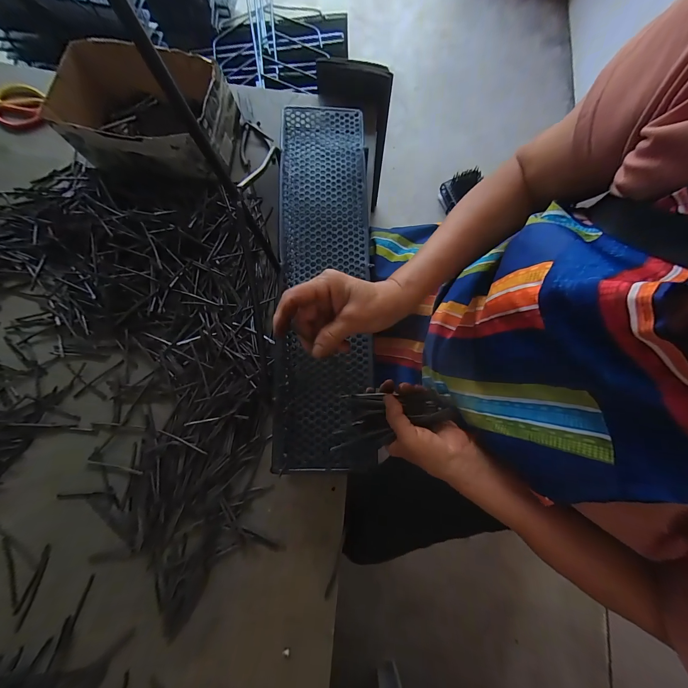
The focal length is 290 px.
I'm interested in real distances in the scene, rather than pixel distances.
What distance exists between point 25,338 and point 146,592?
0.482m

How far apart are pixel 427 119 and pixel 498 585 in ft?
6.173

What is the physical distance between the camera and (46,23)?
104.9 centimetres

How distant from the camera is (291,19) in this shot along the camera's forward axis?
4.138 feet

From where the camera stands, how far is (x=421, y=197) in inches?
50.34

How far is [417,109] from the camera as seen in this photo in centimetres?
136.9

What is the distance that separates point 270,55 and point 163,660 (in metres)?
1.830

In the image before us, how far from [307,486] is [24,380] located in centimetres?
52.6

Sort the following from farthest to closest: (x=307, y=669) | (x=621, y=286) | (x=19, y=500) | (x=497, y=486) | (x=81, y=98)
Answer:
(x=81, y=98), (x=19, y=500), (x=307, y=669), (x=497, y=486), (x=621, y=286)

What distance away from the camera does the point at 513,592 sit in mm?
955

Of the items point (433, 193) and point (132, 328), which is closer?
point (132, 328)

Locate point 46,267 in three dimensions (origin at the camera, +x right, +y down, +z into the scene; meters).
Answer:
(-0.568, -0.146, 0.560)

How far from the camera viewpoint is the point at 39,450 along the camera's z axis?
483 millimetres

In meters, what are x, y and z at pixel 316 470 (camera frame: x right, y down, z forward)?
(-0.038, 0.175, 0.406)

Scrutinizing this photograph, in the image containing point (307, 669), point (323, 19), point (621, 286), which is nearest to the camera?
point (621, 286)

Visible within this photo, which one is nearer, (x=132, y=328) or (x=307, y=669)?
(x=307, y=669)

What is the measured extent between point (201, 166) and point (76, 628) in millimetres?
778

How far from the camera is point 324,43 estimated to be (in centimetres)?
122.1

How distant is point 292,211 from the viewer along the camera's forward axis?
0.483 meters

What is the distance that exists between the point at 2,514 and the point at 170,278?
0.455 metres

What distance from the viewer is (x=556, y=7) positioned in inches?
53.79

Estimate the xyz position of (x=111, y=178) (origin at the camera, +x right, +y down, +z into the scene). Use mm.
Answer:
(-423, -302, 534)

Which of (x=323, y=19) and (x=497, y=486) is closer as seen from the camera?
(x=497, y=486)
